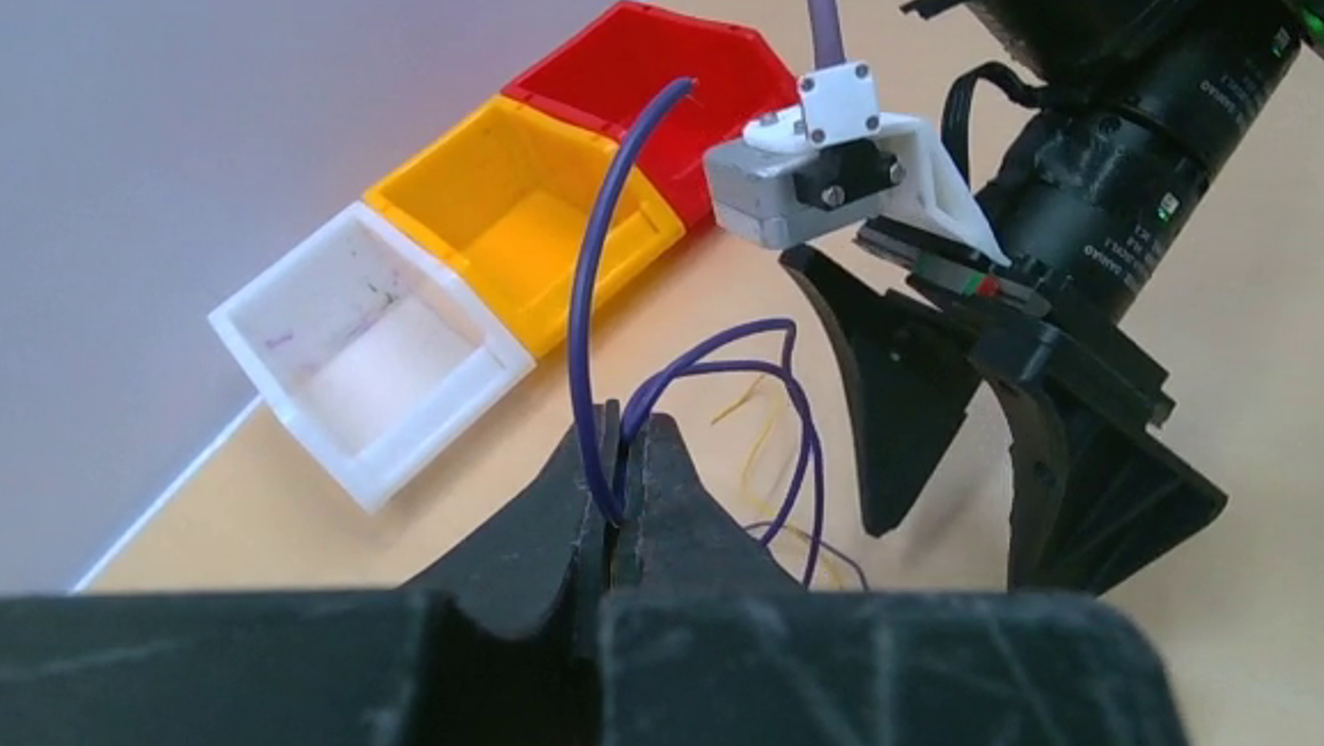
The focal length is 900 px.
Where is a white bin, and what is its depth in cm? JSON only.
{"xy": [361, 338], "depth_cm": 61.3}
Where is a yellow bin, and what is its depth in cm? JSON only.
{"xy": [499, 198], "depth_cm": 64.2}
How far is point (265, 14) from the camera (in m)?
0.562
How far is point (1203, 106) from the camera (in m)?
0.245
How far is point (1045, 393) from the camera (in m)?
0.224
